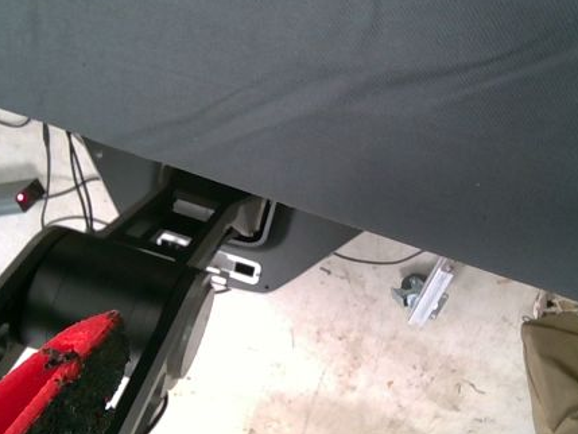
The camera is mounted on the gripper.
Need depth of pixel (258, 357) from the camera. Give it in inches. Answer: About 62.1 in.
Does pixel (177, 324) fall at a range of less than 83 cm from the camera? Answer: Yes.
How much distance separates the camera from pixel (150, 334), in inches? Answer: Looks like 19.9 in.
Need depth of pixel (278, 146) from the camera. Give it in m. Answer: Somewhere near 0.209 m.
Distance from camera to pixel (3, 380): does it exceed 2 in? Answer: Yes.
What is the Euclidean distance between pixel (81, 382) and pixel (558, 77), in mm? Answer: ~169 mm
